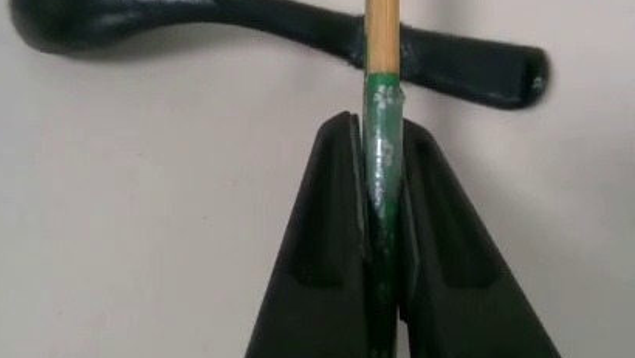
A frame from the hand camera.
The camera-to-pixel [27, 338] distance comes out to 168 millimetres.
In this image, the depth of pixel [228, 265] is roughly 166 millimetres.
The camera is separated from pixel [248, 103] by 176 millimetres.
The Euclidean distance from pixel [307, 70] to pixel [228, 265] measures 71 millimetres.
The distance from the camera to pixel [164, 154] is 175 millimetres.
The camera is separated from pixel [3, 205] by 177 millimetres.
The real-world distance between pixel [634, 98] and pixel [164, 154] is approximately 160 millimetres.
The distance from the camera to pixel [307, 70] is 176 millimetres.
